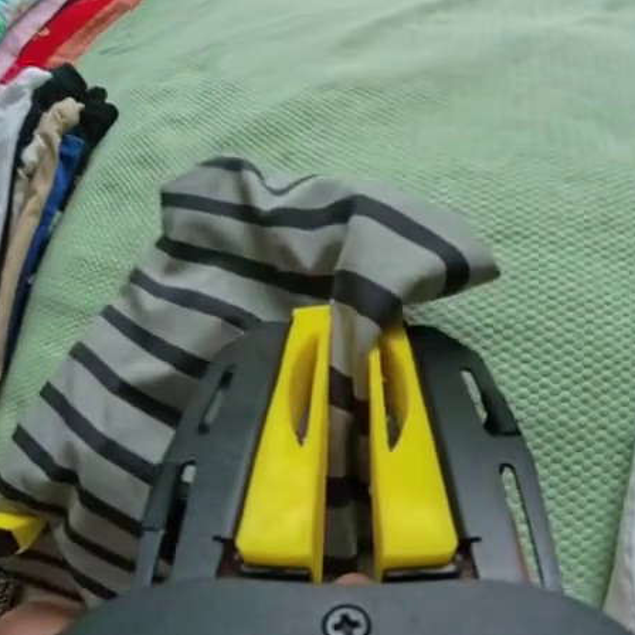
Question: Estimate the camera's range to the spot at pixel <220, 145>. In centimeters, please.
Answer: 37.2 cm.

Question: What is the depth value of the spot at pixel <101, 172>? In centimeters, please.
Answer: 41.6 cm.

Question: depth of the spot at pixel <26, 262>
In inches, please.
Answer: 14.4 in.

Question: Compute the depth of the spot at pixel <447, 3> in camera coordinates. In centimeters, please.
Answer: 40.6 cm.

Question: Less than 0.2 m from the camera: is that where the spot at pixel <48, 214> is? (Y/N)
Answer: N.

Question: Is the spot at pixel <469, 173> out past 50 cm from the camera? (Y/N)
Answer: N.

